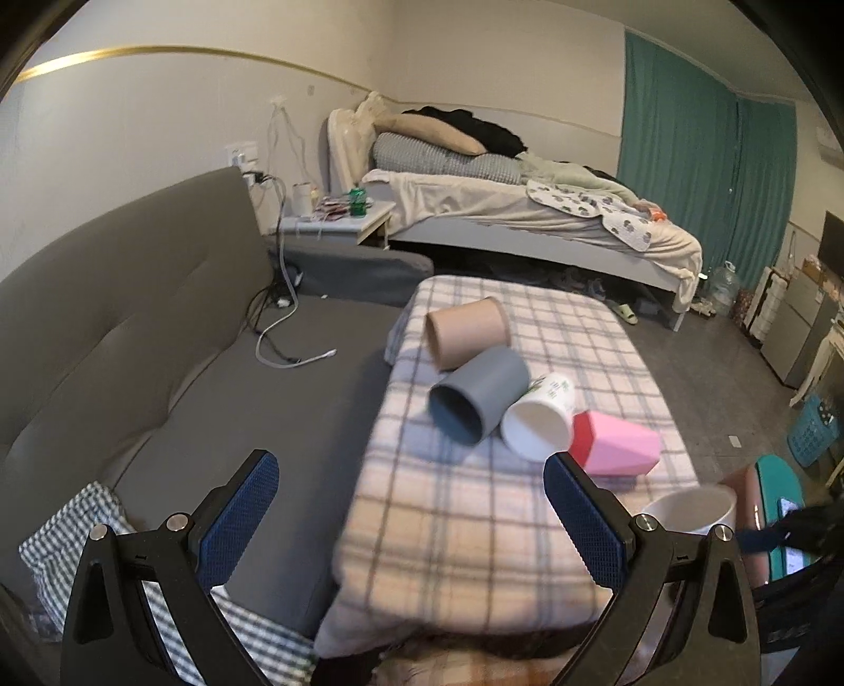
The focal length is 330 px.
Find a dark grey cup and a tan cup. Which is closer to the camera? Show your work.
Dark grey cup: at (478, 401), depth ≈ 28.4 cm
Tan cup: at (467, 331), depth ≈ 37.1 cm
Comparison: 28.4 < 37.1
Answer: dark grey cup
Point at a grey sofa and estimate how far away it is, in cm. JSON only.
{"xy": [159, 337], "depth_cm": 55.2}
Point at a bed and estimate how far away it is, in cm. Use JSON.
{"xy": [527, 221], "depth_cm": 142.4}
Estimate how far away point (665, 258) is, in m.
1.287
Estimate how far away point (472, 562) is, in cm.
22.4
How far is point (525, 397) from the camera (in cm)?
29.5
